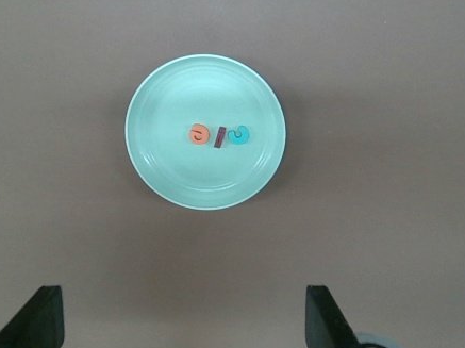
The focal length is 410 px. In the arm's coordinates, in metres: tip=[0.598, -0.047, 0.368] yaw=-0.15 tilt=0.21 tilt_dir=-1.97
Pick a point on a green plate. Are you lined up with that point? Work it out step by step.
Green plate: pixel (212, 90)
Going straight down, the gripper lands at: (218, 104)
Error right in the image ~ -0.008 m
Error up in the image ~ 0.017 m
Image right, in the arm's axes = (cos(yaw), sin(yaw)) = (cos(-0.15), sin(-0.15)) = (0.989, -0.149)
Image up, in the arm's axes = (-sin(yaw), cos(yaw)) = (0.149, 0.989)
Move = error right * image right + error up * image up = -0.008 * (0.989, -0.149) + 0.017 * (0.149, 0.989) = (-0.005, 0.018) m
Target = tip + move = (0.598, -0.047) + (-0.005, 0.018) = (0.593, -0.029) m
Distance to move = sqrt((-0.005)**2 + 0.018**2) = 0.019 m
Lined up (within 0.02 m)? 0.019 < 0.02, so yes
